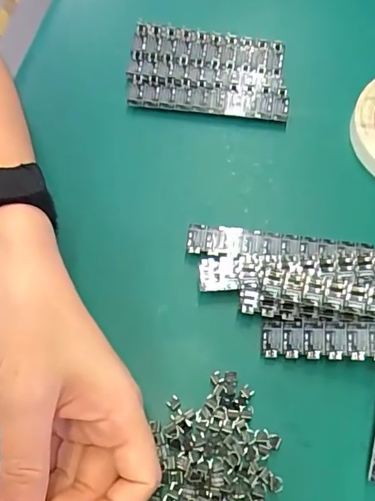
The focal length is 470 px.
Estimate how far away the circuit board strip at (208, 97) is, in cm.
31.9
